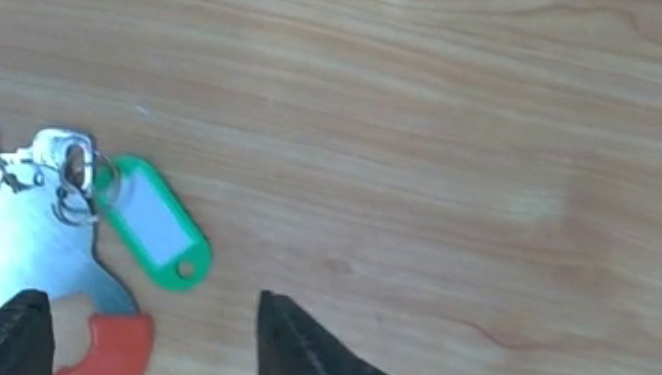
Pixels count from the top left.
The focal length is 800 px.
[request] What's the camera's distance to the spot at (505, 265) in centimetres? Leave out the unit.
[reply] 27.5
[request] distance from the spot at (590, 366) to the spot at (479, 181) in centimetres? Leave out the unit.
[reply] 7.1
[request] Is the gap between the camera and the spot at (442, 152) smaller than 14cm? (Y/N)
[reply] N
